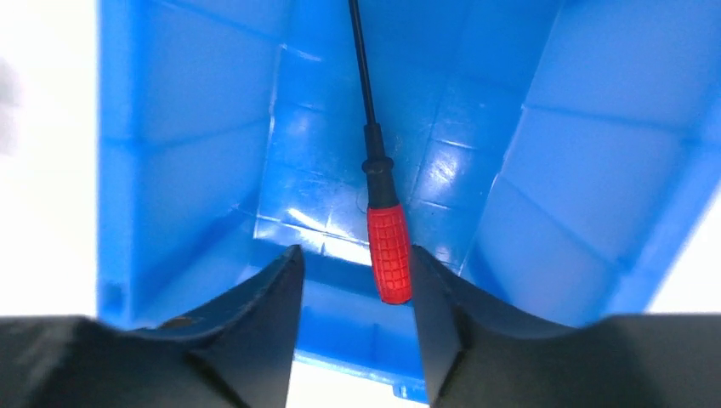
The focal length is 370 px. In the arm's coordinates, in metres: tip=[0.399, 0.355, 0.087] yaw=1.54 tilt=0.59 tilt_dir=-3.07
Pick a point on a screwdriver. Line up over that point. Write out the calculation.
Screwdriver: pixel (388, 242)
Where the gripper would land: (365, 211)
Error right in the image ≈ 0.013 m
Error up in the image ≈ -0.016 m
Image right, in the arm's axes = (cos(yaw), sin(yaw)) = (cos(1.54), sin(1.54)) = (0.031, 1.000)
Image up, in the arm's axes = (-sin(yaw), cos(yaw)) = (-1.000, 0.031)
Move = error right × image right + error up × image up = 0.013 × (0.031, 1.000) + (-0.016) × (-1.000, 0.031) = (0.016, 0.013) m
New position = tip + move = (0.399, 0.355) + (0.016, 0.013) = (0.415, 0.368) m
Length of the move = √(0.016² + 0.013²) = 0.021 m
Lined up before the move (within 0.02 m)? 0.021 ≥ 0.02, so no
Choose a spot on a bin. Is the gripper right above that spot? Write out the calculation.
Bin: pixel (549, 97)
Where the gripper would land: (365, 211)
Error right in the image ≈ 0.083 m
Error up in the image ≈ 0.060 m
Image right, in the arm's axes = (cos(yaw), sin(yaw)) = (cos(1.54), sin(1.54)) = (0.031, 1.000)
Image up, in the arm's axes = (-sin(yaw), cos(yaw)) = (-1.000, 0.031)
Move = error right × image right + error up × image up = 0.083 × (0.031, 1.000) + 0.060 × (-1.000, 0.031) = (-0.057, 0.085) m
New position = tip + move = (0.399, 0.355) + (-0.057, 0.085) = (0.342, 0.440) m
Length of the move = √((-0.057)² + 0.085²) = 0.102 m
Lined up (within 0.02 m)? 0.102 ≥ 0.02, so no
